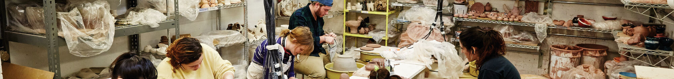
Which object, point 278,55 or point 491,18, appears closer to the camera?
point 278,55

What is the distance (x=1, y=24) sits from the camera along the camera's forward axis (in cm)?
339

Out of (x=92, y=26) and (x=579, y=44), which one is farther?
(x=579, y=44)

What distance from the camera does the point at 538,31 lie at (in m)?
5.24

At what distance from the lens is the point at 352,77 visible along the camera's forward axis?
11.4ft

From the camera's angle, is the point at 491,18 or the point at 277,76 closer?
the point at 277,76

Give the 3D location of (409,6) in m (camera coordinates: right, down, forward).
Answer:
(0.74, -0.33, 5.54)

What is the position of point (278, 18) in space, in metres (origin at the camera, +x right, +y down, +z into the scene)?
(-0.60, -0.22, 5.64)

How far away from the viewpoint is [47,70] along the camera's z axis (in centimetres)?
374

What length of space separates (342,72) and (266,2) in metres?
2.49

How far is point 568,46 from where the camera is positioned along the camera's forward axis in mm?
5344

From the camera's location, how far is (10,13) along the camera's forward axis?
3.31m

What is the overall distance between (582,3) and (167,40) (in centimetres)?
394

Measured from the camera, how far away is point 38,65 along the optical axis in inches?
144

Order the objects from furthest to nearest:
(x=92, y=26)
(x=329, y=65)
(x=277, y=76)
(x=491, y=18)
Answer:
(x=491, y=18)
(x=329, y=65)
(x=92, y=26)
(x=277, y=76)

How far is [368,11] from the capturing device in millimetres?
5785

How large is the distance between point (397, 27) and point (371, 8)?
619 millimetres

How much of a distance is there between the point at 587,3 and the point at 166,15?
13.0ft

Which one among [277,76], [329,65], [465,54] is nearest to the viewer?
[277,76]

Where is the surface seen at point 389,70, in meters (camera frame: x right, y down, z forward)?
(0.33, 0.19, 3.48)

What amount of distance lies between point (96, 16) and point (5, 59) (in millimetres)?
630

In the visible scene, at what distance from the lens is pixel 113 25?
3.44 meters

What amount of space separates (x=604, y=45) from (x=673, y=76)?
101 inches
